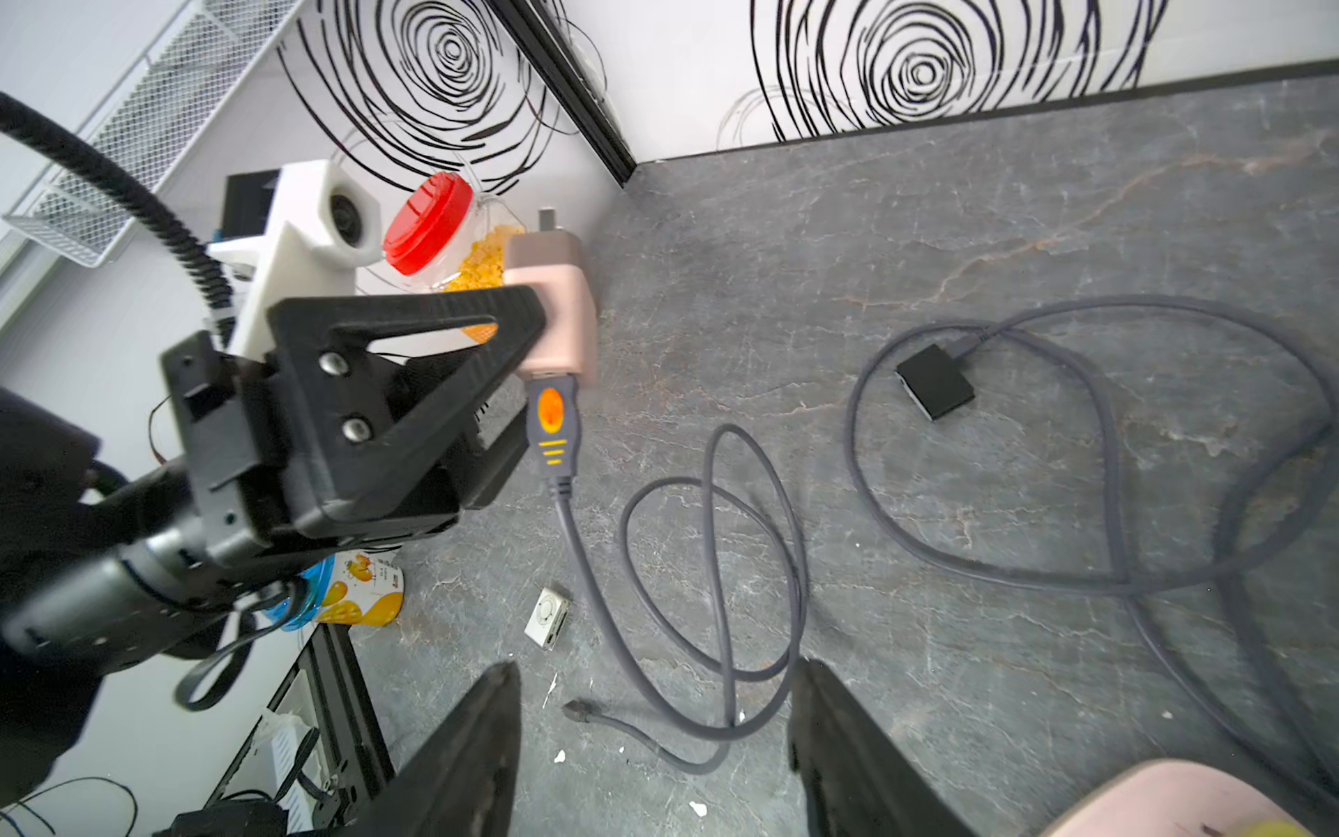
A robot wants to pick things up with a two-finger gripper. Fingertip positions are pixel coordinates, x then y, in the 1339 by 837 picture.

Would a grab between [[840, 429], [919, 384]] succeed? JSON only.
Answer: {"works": false, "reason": "finger_hits_object"}

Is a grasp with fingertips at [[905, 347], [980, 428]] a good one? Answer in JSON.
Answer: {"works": true}

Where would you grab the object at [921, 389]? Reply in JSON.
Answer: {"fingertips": [[898, 409], [983, 359]]}

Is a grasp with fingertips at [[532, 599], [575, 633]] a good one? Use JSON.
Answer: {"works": true}

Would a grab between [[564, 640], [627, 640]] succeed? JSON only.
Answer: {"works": false, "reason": "misses"}

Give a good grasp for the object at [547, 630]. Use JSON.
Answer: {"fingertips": [[540, 581], [566, 656]]}

